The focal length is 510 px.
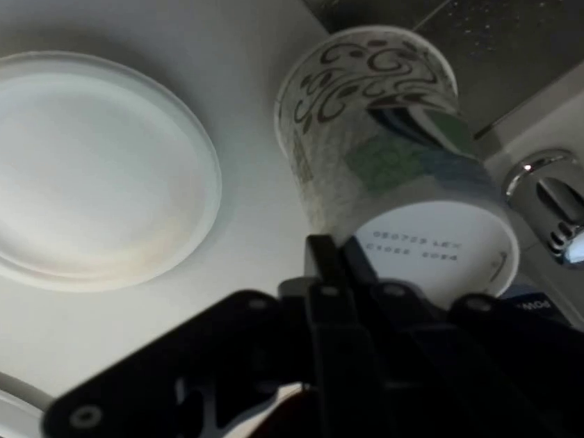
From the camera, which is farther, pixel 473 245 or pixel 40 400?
pixel 40 400

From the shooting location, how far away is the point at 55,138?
0.24 meters

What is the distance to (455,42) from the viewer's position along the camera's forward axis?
0.865 feet

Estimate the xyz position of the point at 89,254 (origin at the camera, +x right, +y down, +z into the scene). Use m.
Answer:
(-0.123, 0.022, 0.299)

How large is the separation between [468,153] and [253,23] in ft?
0.37

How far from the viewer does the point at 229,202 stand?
299mm

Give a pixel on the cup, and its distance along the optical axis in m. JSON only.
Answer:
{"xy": [379, 145], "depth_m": 0.178}

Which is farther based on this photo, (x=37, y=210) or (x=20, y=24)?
(x=37, y=210)

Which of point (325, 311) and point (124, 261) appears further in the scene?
point (124, 261)

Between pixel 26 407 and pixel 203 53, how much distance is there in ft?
0.98

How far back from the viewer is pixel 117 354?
0.37 meters

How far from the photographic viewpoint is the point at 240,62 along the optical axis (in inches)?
9.44

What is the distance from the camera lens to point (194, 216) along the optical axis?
29.6 centimetres

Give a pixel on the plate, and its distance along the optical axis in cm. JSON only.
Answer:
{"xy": [68, 172], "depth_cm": 25.8}

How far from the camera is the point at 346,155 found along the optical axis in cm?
18.3

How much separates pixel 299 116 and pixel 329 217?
2.28 inches

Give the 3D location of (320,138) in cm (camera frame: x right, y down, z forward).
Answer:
(1.1, -3.1, 19.7)

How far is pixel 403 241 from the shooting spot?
0.17m
